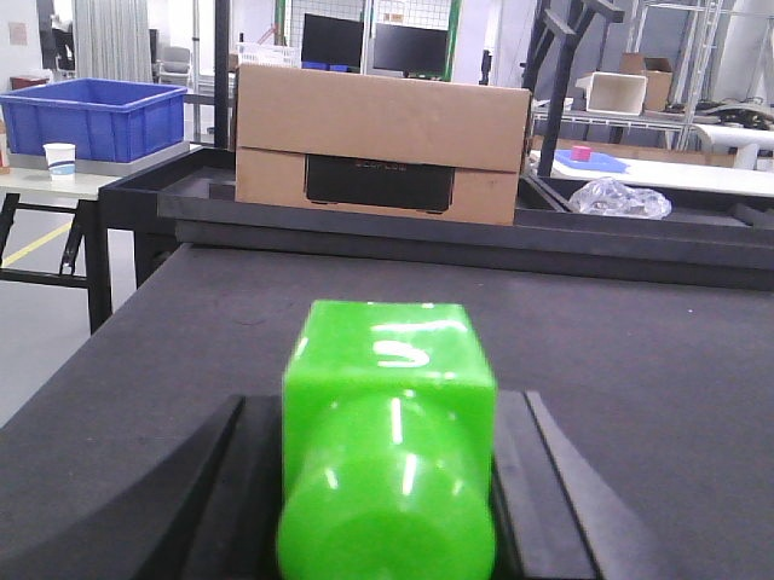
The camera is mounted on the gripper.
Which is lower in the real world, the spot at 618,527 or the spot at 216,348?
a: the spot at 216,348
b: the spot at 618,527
a
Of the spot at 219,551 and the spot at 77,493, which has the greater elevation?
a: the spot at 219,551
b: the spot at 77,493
a
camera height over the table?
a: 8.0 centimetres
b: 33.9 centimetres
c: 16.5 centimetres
b
